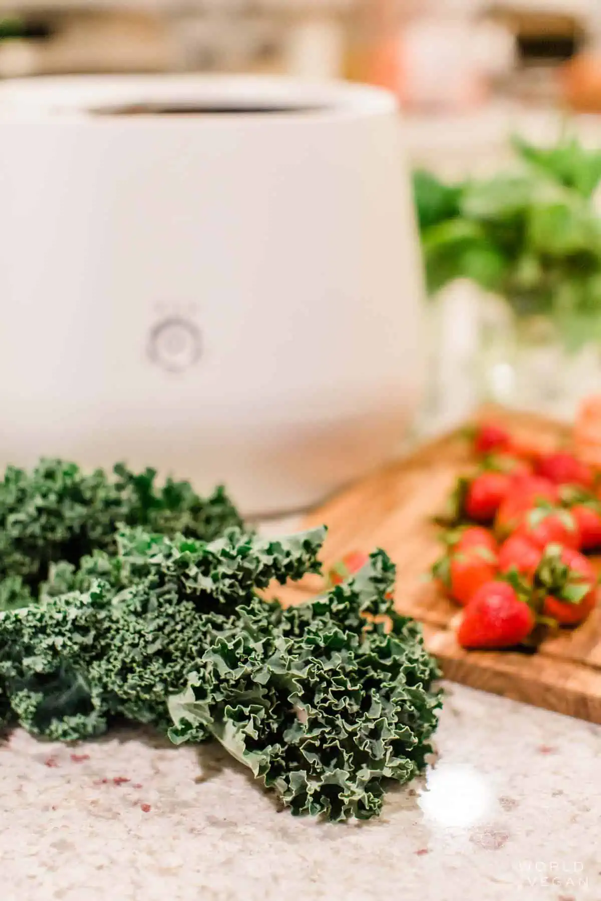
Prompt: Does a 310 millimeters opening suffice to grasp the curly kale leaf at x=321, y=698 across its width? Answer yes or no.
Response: Yes

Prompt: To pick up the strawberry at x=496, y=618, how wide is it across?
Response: For the strawberry at x=496, y=618, the width is 36 millimeters.

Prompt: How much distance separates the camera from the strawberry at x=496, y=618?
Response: The distance between the camera and the strawberry at x=496, y=618 comes out to 825 millimeters.

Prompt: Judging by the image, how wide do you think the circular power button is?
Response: In reality, the circular power button is 33 millimeters wide.

